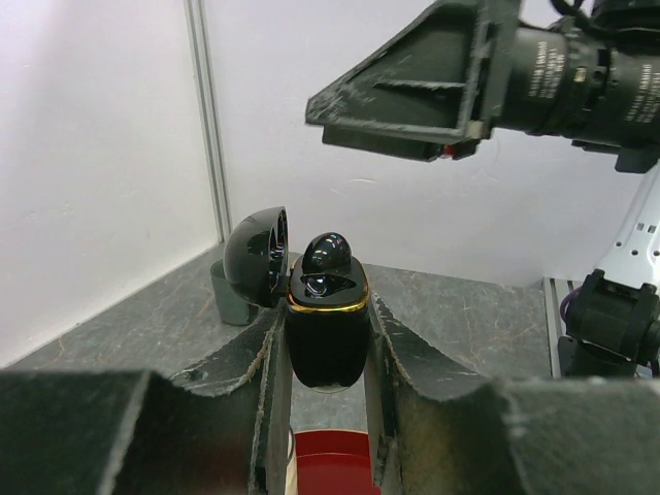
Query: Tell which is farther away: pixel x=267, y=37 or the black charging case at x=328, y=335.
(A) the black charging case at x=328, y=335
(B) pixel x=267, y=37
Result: B
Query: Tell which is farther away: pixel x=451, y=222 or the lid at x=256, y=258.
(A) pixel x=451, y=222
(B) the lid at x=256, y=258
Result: A
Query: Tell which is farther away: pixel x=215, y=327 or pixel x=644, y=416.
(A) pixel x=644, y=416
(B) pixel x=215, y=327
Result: B
